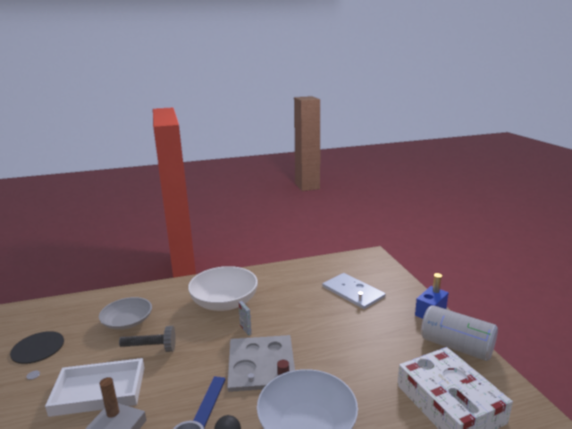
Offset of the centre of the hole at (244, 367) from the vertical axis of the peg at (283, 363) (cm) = 7 cm
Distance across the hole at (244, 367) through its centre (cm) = 4 cm
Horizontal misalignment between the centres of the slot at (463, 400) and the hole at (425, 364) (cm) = 9 cm
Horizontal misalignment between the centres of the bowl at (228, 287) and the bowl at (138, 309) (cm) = 21 cm
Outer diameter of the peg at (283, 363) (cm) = 2 cm
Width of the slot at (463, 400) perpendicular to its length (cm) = 2 cm
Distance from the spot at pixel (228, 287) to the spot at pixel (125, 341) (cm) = 27 cm
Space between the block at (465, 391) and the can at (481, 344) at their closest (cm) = 4 cm
